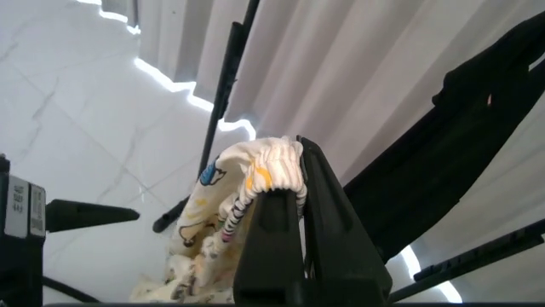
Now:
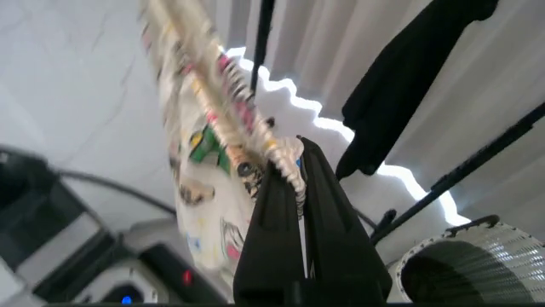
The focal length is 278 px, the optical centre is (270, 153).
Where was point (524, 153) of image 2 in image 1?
[483, 222]
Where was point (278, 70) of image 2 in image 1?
[233, 112]
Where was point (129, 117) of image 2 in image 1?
[40, 162]
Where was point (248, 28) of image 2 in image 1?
[202, 59]
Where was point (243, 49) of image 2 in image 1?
[193, 84]
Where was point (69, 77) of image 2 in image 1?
out of view
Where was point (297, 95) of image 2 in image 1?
[254, 139]
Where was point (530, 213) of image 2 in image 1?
[485, 278]
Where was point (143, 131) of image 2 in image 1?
[58, 183]
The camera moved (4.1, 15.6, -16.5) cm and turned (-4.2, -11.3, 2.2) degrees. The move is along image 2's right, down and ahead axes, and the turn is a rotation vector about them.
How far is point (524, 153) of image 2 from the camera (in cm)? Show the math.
Match in image 1: (483, 222)
Lens distortion: too large to triangulate
Depth by eye: about 104.3 cm
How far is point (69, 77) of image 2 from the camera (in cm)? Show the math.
Match in image 1: out of view, so can't triangulate
Depth by eye: about 145.1 cm
